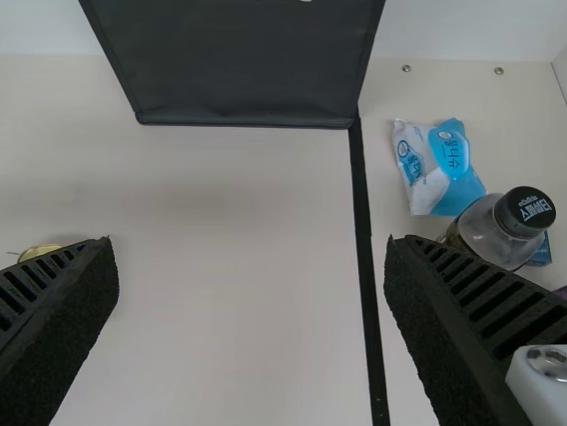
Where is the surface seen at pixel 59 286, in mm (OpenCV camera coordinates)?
(-51, 17, 87)

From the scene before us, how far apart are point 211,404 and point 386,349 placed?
0.19 meters

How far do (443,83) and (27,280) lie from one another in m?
0.61

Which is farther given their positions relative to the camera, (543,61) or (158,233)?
(543,61)

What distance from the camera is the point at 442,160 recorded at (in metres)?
0.45

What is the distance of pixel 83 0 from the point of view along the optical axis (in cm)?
38.0

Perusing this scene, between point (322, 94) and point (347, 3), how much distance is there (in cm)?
12.3

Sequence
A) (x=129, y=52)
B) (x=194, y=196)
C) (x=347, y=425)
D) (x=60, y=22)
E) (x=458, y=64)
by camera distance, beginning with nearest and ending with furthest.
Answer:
(x=347, y=425) < (x=129, y=52) < (x=194, y=196) < (x=60, y=22) < (x=458, y=64)

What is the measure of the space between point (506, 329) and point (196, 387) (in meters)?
0.38

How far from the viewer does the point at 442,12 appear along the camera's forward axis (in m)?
0.54

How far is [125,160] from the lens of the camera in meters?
0.51

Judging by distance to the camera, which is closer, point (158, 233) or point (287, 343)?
point (287, 343)

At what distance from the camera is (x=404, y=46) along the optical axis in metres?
0.59

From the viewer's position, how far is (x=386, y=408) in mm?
391

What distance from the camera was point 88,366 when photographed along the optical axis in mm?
401

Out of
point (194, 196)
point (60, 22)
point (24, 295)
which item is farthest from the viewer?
point (60, 22)

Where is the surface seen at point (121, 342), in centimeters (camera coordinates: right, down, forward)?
(-17.4, 13.8, 41.2)

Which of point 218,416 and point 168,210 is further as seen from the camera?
point 168,210

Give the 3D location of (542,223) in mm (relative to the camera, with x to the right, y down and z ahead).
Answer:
(202, 8, 304)

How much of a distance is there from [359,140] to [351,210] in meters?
0.11

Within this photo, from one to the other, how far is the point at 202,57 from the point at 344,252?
27.7 cm

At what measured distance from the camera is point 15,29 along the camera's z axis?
1.817ft

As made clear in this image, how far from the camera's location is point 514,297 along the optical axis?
0.262ft
